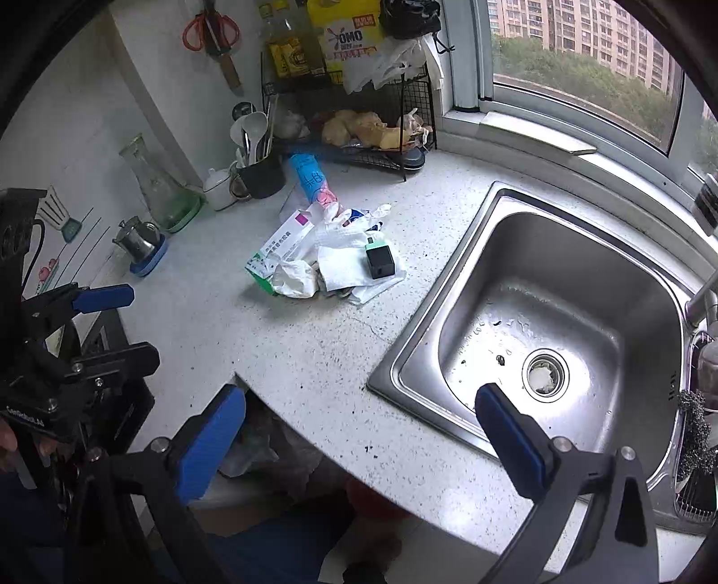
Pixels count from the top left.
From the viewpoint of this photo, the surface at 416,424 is 10.1 in away.
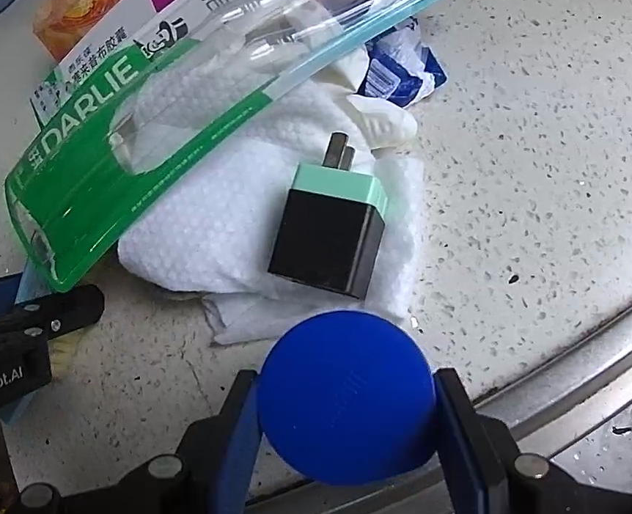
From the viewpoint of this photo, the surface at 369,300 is 6.5 in away.
